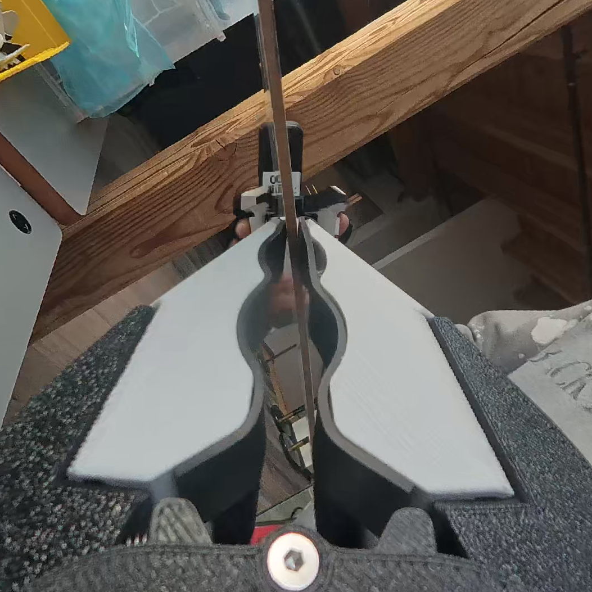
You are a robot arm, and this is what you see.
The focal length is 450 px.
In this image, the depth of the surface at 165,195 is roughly 940 mm.
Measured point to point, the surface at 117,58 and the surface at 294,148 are 521 mm apart.
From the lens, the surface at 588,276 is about 4139 mm away.
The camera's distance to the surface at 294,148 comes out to 453 mm.
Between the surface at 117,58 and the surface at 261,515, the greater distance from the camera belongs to the surface at 261,515.
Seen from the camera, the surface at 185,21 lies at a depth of 845 mm.
